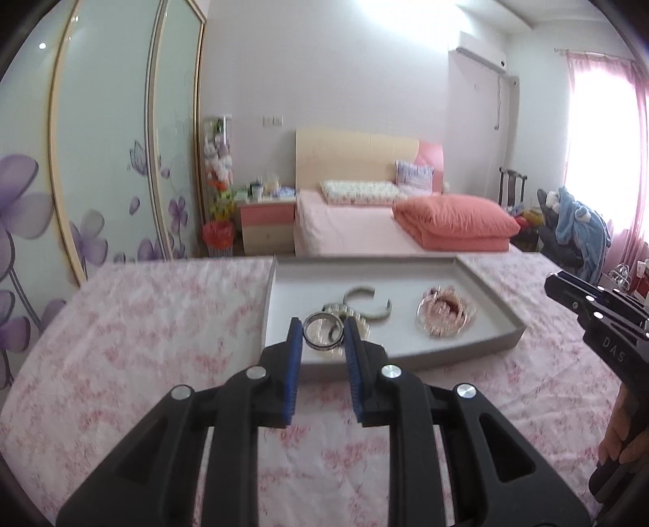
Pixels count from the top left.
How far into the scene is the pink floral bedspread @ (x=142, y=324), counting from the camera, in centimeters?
Roughly 26.7 cm from the viewpoint.

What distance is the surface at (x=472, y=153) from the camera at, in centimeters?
228.3 cm.

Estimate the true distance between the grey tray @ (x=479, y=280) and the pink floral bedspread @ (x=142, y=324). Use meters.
approx 0.512 m

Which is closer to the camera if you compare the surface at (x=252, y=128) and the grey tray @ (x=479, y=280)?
The grey tray @ (x=479, y=280), it seems.

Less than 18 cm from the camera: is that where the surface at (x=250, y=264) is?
No.

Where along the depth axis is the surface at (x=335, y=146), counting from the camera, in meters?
It's 2.026 m away.

